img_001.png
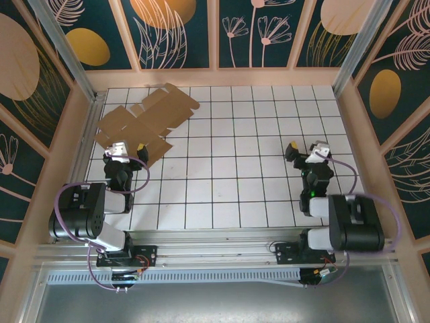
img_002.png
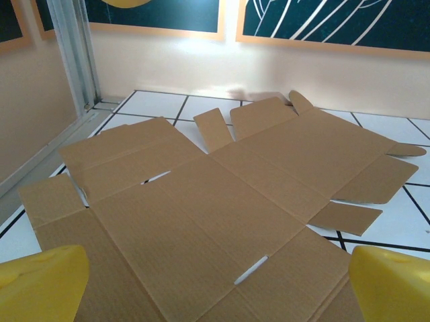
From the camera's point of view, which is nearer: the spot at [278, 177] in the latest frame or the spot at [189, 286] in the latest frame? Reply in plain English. The spot at [189, 286] in the latest frame is the nearer one.
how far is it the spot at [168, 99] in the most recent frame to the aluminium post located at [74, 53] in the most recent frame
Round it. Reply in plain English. 0.17 meters or so.
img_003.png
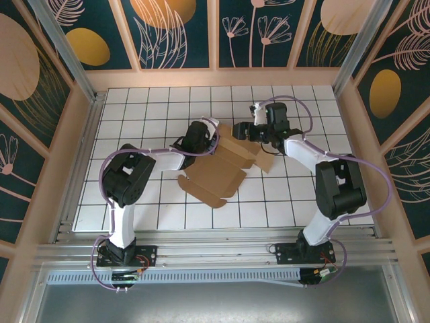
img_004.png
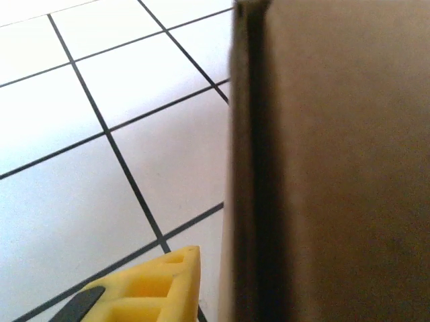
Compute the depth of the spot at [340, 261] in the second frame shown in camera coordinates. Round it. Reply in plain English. I'd estimate 0.22 meters.
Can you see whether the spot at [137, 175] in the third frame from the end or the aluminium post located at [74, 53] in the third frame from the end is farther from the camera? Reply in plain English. The farther one is the aluminium post located at [74, 53] in the third frame from the end.
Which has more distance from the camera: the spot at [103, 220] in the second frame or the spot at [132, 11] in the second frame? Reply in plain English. The spot at [132, 11] in the second frame lies farther out.
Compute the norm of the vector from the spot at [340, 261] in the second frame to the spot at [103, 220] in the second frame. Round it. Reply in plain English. 0.21 meters or so.
